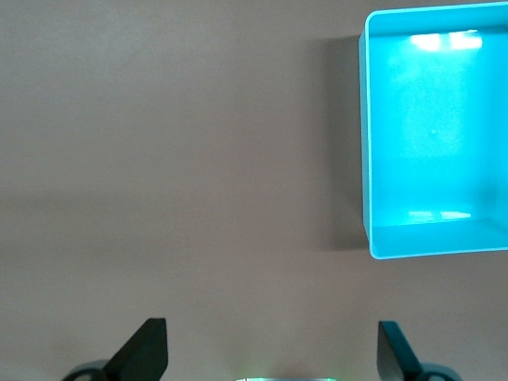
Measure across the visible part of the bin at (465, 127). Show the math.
Actual size ≈ 32.4 cm
Endpoints: (462, 5), (469, 251)
Size in the image = sqrt((469 - 462)^2 + (251 - 5)^2) = 246 px
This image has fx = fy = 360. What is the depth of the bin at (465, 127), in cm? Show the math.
Distance from the camera = focal length * actual size / size in the image = 360 * 32.4 / 246 = 47.4 cm
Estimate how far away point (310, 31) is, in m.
0.520
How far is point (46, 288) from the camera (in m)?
0.621
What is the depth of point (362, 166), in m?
0.567
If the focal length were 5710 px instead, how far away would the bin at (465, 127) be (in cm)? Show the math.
Distance from the camera = focal length * actual size / size in the image = 5710 * 32.4 / 246 = 752.0 cm
